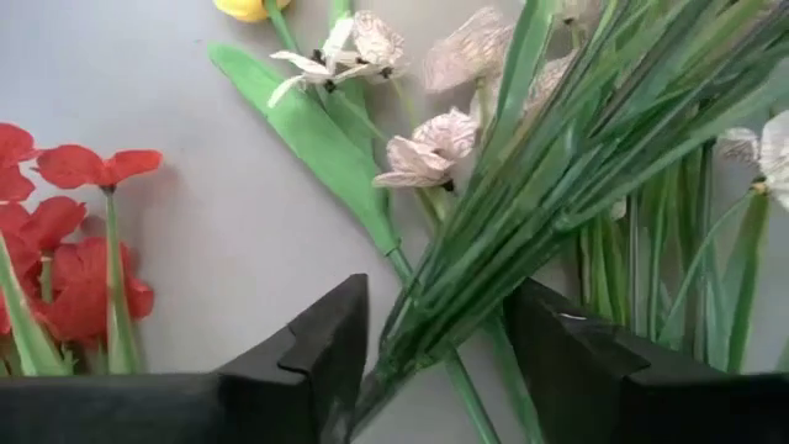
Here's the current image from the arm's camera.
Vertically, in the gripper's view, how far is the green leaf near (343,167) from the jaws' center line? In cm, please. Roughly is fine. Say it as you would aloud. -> Three centimetres up.
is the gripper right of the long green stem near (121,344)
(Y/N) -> Y.
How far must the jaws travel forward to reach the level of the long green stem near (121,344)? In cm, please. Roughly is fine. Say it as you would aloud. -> One centimetre.
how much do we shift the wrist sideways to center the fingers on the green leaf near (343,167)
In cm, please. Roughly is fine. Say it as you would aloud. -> Three centimetres to the left.
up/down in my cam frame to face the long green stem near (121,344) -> Down.
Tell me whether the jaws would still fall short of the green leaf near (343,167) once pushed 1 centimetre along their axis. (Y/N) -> Y.
